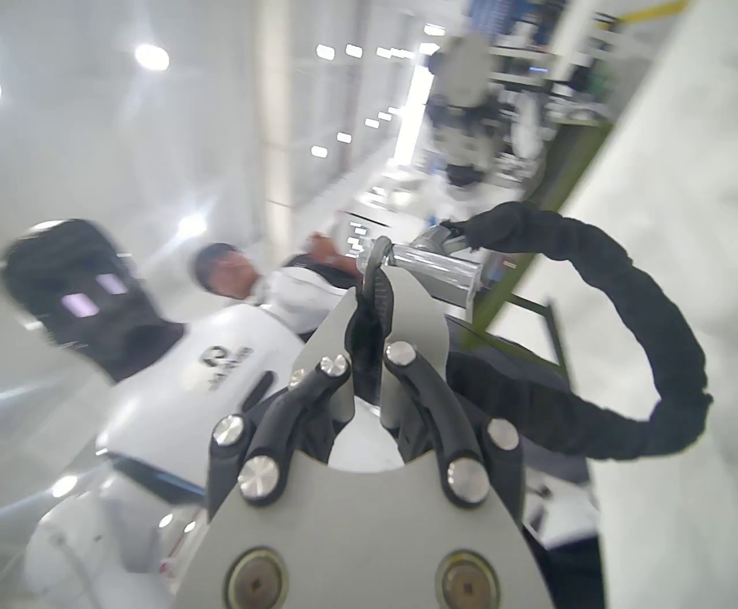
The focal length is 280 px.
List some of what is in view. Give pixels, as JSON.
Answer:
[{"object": "smooth chrome barrel", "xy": [437, 272]}]

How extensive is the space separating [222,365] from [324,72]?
17.706ft

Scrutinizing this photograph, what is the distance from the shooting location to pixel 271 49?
3319 mm

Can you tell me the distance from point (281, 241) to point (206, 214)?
1.397 metres

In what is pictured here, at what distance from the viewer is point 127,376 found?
0.394 m

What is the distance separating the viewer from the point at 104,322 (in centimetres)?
39.3

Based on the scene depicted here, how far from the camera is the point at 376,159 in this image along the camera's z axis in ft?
18.827

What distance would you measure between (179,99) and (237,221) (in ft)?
6.070

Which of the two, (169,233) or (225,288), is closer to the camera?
(225,288)

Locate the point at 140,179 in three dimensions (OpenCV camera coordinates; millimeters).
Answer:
(-2658, -1342, 3051)

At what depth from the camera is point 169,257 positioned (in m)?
3.810

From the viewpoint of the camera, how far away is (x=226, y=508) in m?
0.054

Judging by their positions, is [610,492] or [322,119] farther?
[322,119]

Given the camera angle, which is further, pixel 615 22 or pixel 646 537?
pixel 615 22

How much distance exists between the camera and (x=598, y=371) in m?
0.323

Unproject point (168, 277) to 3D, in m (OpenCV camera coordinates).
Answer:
(-2.925, -0.244, 3.930)

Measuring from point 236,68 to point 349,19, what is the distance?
225.6 cm

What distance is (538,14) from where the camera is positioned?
2.709 m
